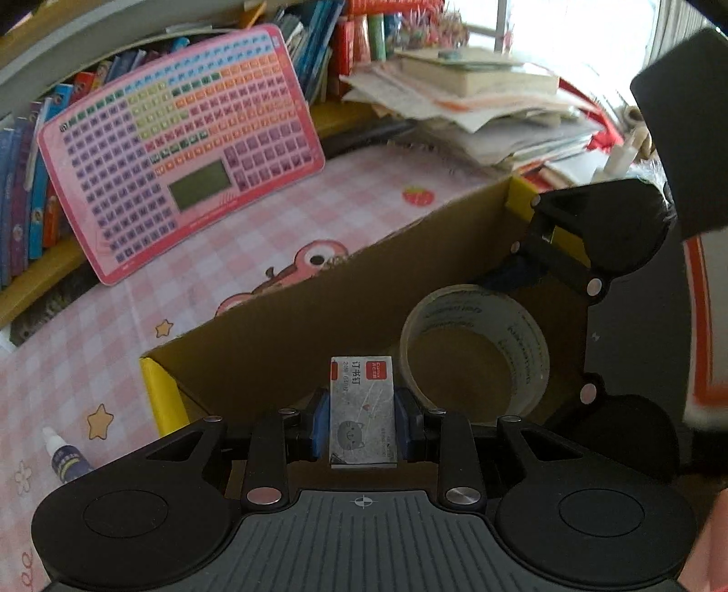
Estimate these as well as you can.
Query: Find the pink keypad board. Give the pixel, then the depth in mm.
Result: 182,150, 315 millimeters
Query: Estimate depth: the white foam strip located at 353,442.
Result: no white foam strip visible
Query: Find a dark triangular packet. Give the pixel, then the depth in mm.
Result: not in frame
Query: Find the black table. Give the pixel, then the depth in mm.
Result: black table not found
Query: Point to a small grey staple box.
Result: 363,412
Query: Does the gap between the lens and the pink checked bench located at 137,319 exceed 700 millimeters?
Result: nope
